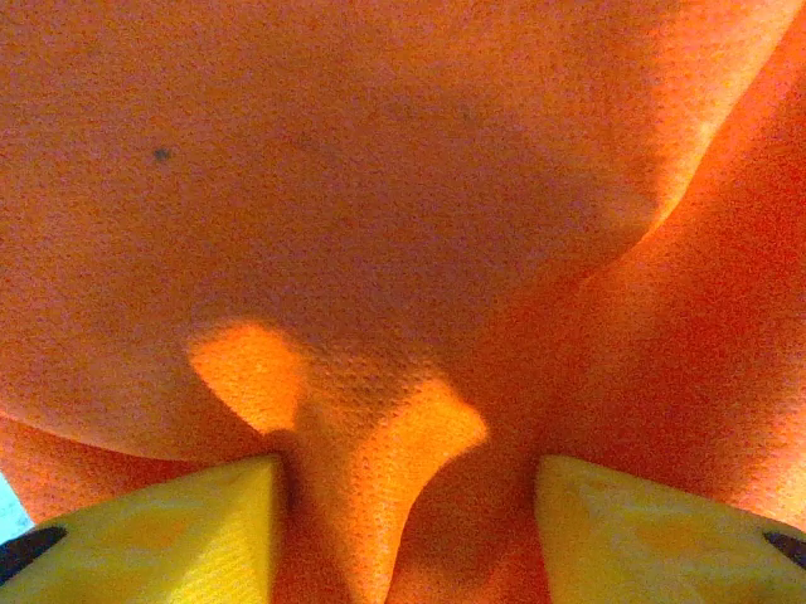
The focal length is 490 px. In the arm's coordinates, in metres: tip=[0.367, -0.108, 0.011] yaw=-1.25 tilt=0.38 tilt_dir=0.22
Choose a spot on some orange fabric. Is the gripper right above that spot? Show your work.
Orange fabric: pixel (416, 248)
Going straight down, the gripper lands at: (409, 481)
Gap right in the picture ≈ 0.000 m
Gap up in the picture ≈ 0.044 m
Picture right, in the arm's axes = (cos(yaw), sin(yaw)) = (cos(-1.25), sin(-1.25)) = (0.315, -0.949)
Picture up, in the arm's axes = (-sin(yaw), cos(yaw)) = (0.949, 0.315)
Move = gap right × picture right + gap up × picture up = 0.000 × (0.315, -0.949) + 0.044 × (0.949, 0.315) = (0.042, 0.014) m
New position = tip + move = (0.367, -0.108) + (0.042, 0.014) = (0.409, -0.094) m
Length of the move = √(0.042² + 0.014²) = 0.044 m
Lined up (within 0.02 m)? 0.044 ≥ 0.02, so no
